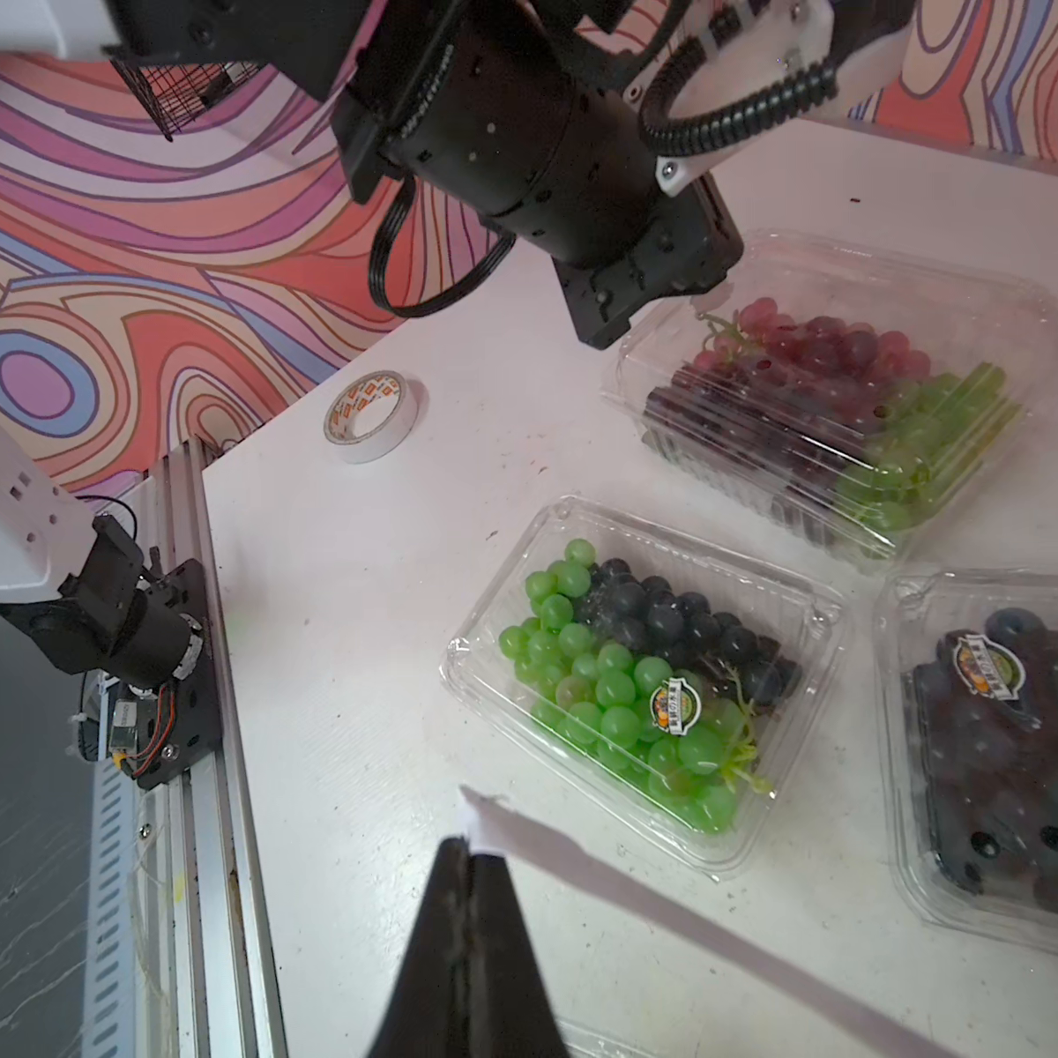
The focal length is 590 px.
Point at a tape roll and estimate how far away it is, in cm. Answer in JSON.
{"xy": [371, 416], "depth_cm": 57.3}
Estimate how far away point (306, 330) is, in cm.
70.9
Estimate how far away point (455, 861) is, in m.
0.086
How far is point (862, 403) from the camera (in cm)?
33.1
